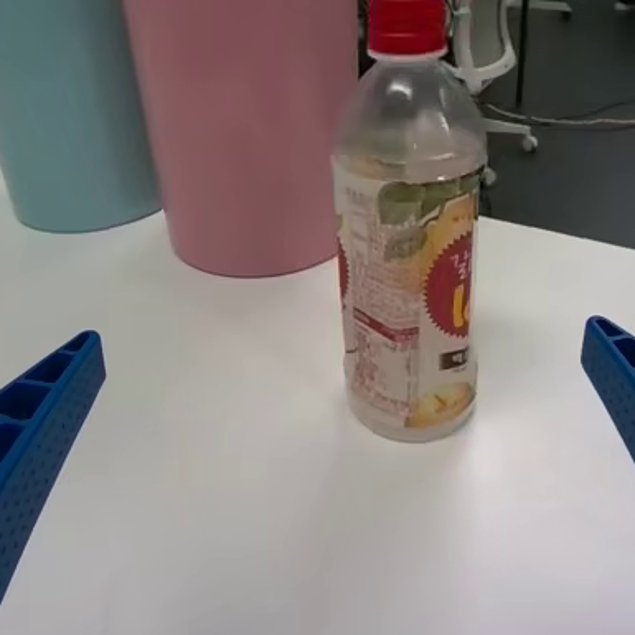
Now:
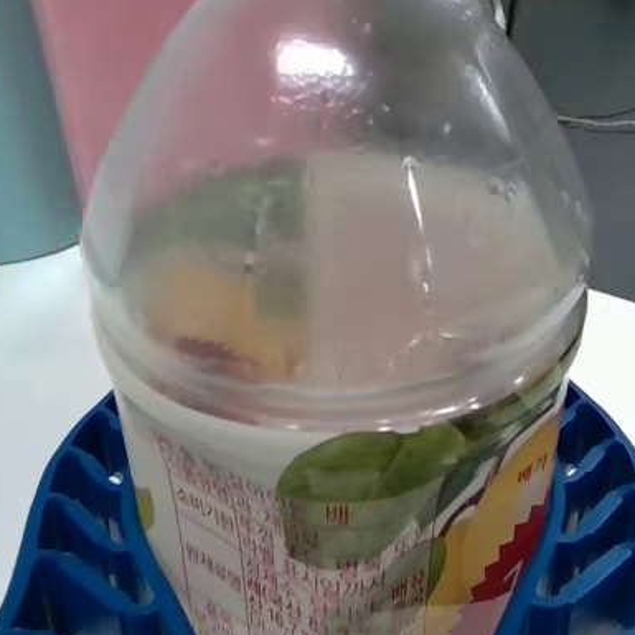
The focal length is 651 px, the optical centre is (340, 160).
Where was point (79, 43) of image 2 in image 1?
[166, 42]
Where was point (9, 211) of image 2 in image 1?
[98, 187]
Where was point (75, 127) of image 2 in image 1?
[158, 106]
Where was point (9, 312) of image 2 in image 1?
[101, 260]
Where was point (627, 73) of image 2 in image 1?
out of view
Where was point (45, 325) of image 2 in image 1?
[130, 267]
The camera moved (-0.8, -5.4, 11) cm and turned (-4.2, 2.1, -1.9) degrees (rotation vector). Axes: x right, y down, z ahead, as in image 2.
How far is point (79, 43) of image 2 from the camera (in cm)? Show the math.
In image 1: (166, 42)
Lens distortion: small
Corrected for the turn = (166, 42) rotated by (4.2, -2.1, 1.9) degrees = (142, -16)
Disparity in x = 142 − 79 = 63 px
Pixels from centre = 142 − 340 = -198 px
Depth = (focal length × move right − pixels from centre × move ahead) ÷ disparity = (651 × (-0.8) − (-198) × 11) ÷ 63 = (-520.8 − (-2178)) ÷ 63 = 1657.2 ÷ 63 = 26.3 cm
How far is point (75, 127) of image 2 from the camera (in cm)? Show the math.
In image 1: (158, 106)
Lens distortion: small
Corrected for the turn = (158, 106) rotated by (4.2, -2.1, 1.9) degrees = (133, 50)
Disparity in y = 50 − 127 = -77 px
Pixels from centre = 50 − 160 = -110 px
Depth = (focal length × move down − pixels from centre × move ahead) ÷ disparity = (651 × (-5.4) − (-110) × 11) ÷ (-77) = (-3515.4 − (-1210)) ÷ (-77) = -2305.4 ÷ (-77) = 29.9 cm
